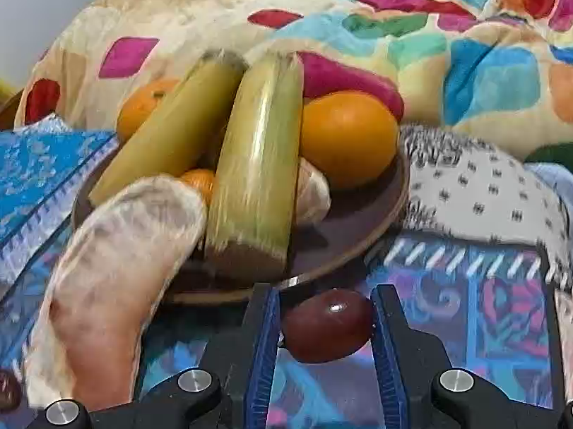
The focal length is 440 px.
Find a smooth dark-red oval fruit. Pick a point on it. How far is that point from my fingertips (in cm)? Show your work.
Where the fingertips would meet: pixel (323, 314), depth: about 12.9 cm
Smooth dark-red oval fruit: pixel (327, 326), depth: about 10.8 cm
Ahead = object depth - fingertip depth = 10.8 - 12.9 = -2.1 cm
Right of the fingertips: about 0.1 cm
Down from the fingertips: about -0.3 cm
Distance = sqrt(ahead^2 + right^2 + down^2) = sqrt((-2.1)^2 + 0.1^2 + (-0.3)^2) = 2.1 cm
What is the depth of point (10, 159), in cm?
33.0
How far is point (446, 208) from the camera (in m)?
0.228
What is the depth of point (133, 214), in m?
0.172
